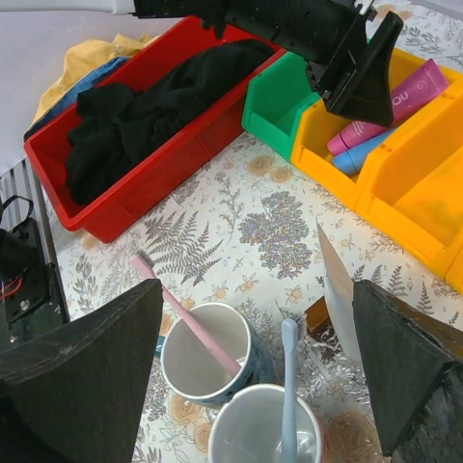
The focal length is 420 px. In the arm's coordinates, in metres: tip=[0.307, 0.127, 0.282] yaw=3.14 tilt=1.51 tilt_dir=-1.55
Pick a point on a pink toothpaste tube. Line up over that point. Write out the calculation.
Pink toothpaste tube: at (424, 84)
Where the gripper would land: (373, 434)
Offset right in the picture: about 0.123 m
Offset up in the picture: about 0.334 m
Picture right, in the arm's axes = (cos(yaw), sin(yaw)) = (cos(3.14), sin(3.14)) = (-1.000, 0.002)
Picture up, in the arm's axes = (-sin(yaw), cos(yaw)) = (-0.002, -1.000)
Move = offset right * picture right + offset up * picture up = 0.123 * (-1.000, 0.002) + 0.334 * (-0.002, -1.000) = (-0.124, -0.334) m
New position = tip + move = (0.307, 0.127) + (-0.124, -0.334) = (0.183, -0.207) m
Distance to move = sqrt((-0.124)^2 + (-0.334)^2) = 0.356 m
Lined up before the move (within 0.02 m)? 0.356 >= 0.02, so no
